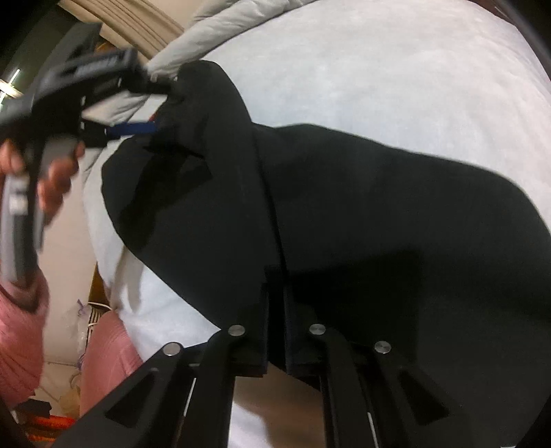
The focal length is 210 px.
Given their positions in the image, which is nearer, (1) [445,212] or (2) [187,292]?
(1) [445,212]

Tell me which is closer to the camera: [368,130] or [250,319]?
[250,319]

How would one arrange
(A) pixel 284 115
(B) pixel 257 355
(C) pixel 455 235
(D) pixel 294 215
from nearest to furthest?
(B) pixel 257 355
(C) pixel 455 235
(D) pixel 294 215
(A) pixel 284 115

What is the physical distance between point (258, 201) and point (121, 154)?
12.77 inches

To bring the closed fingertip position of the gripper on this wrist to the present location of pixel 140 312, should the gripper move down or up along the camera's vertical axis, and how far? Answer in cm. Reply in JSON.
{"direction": "down", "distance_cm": 5.3}

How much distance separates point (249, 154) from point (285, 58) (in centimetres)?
23.8

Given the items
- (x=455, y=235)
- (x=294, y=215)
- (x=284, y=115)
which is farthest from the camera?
(x=284, y=115)

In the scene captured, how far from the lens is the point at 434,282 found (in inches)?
3.49

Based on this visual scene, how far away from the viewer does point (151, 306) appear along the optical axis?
0.192m

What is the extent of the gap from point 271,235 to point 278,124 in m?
0.130

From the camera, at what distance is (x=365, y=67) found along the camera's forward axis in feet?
0.585

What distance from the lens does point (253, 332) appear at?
77mm

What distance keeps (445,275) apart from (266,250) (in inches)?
4.33

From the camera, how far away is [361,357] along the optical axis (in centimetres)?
6.5

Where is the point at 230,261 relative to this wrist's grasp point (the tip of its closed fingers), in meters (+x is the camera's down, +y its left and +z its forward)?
(-0.018, 0.032, 0.014)

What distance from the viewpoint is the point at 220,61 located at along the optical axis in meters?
0.378

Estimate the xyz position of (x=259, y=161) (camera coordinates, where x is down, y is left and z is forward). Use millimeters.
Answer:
(-61, 14, 170)

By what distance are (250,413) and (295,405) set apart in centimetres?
3.7

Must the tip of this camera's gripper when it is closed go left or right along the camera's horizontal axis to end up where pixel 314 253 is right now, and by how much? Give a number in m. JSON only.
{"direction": "right", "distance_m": 0.022}

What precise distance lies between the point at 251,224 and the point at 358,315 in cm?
9.2

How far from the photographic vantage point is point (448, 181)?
0.103 meters

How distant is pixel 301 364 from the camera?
0.204 ft

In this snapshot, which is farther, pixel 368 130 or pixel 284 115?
pixel 284 115

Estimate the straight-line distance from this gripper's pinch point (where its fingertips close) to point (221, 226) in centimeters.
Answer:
6.7

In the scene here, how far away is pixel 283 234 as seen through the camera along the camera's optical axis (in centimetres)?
13.6

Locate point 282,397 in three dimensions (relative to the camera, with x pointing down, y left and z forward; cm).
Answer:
(10.8, -0.4, 11.0)

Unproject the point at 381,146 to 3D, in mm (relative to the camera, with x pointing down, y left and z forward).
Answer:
(-67, -80, 137)
